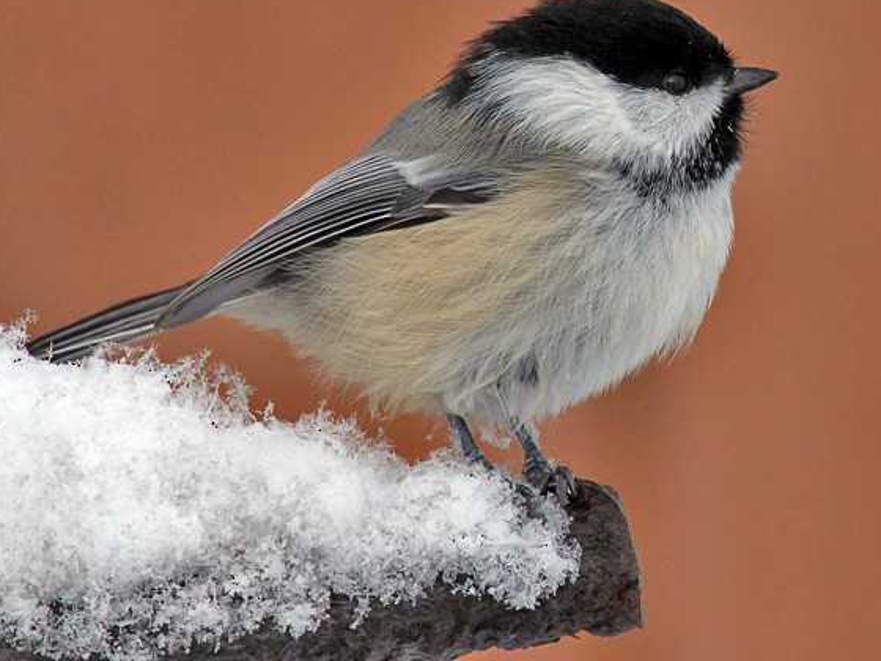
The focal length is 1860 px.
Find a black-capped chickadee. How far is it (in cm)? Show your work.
Pixel: (501, 230)
Endpoints: (41, 356), (771, 79)
Size in pixels = √((771 - 41)² + (356 - 79)²) = 781 px
Real size ≈ 11.8 cm
Depth = focal length × real size / size in pixels = 1860 × 11.8 / 781 = 28.1 cm
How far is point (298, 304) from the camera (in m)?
0.298
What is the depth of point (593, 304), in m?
0.275
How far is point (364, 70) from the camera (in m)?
0.313
